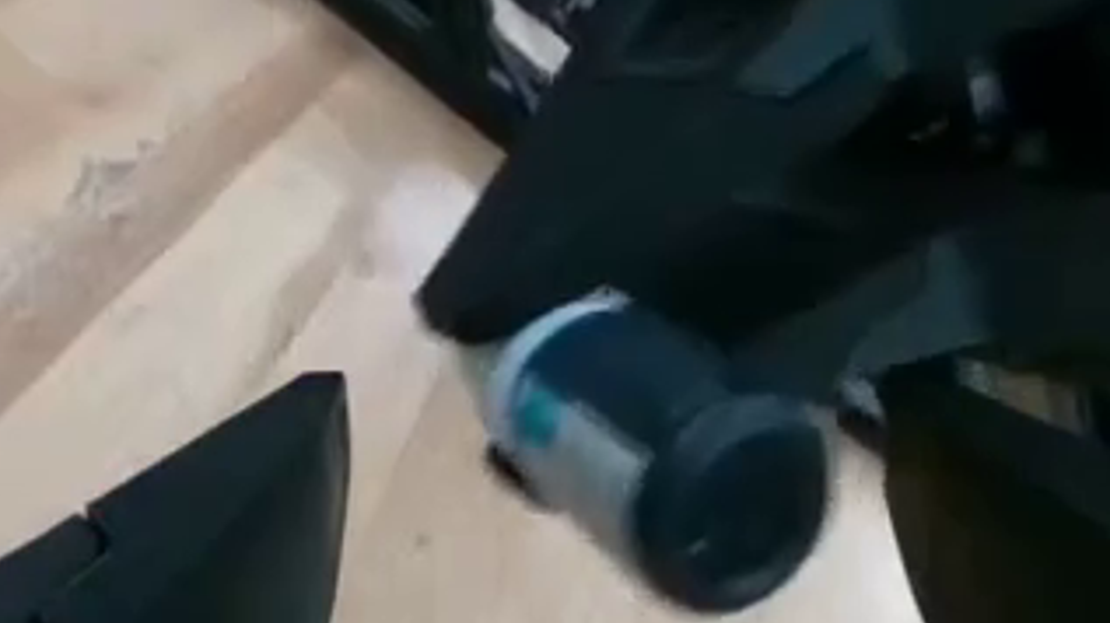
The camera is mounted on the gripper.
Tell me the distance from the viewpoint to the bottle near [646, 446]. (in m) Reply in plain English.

From the lens, the bottle near [646, 446] is about 0.084m away.

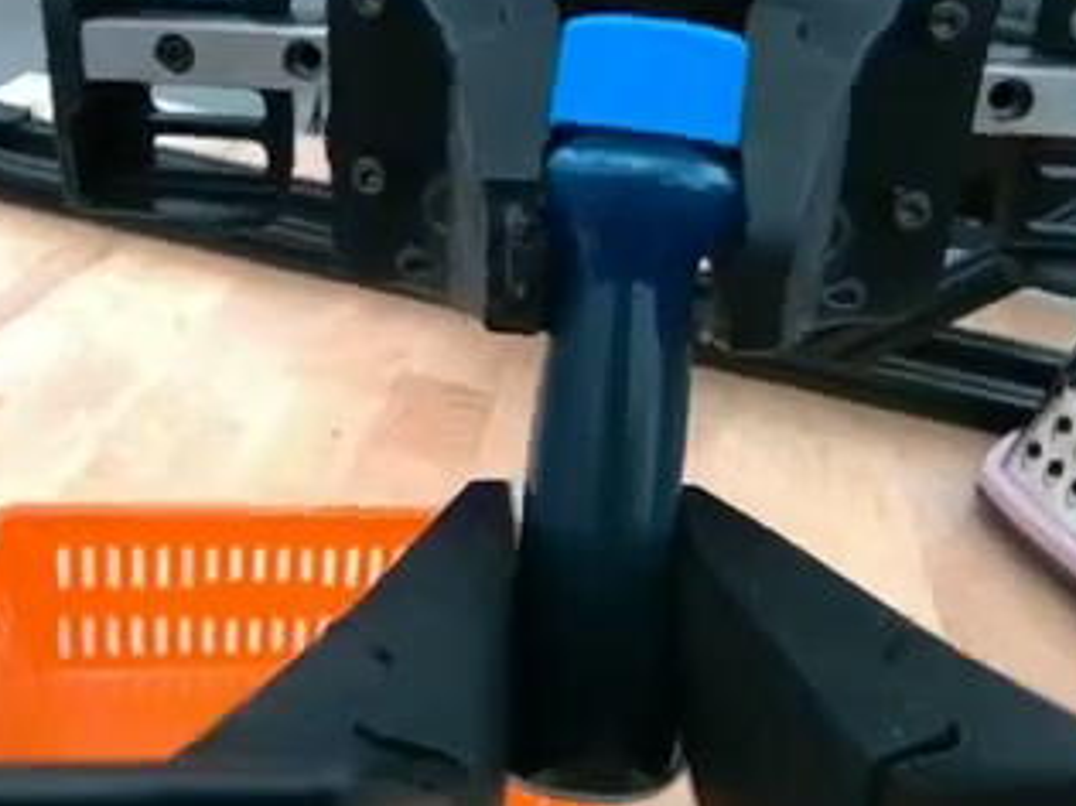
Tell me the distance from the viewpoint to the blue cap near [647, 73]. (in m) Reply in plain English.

From the lens, the blue cap near [647, 73] is about 0.099m away.

